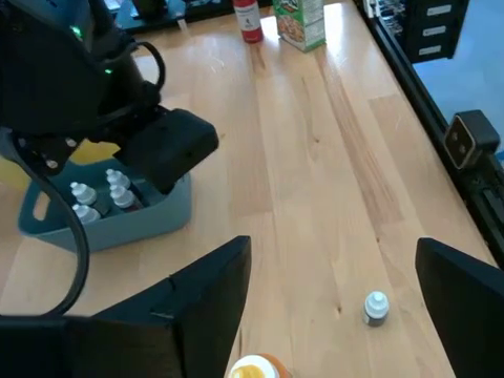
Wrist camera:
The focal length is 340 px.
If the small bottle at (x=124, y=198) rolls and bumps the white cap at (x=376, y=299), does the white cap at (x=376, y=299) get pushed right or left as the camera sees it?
Right.
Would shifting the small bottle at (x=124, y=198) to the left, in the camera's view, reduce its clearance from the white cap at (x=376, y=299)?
No.
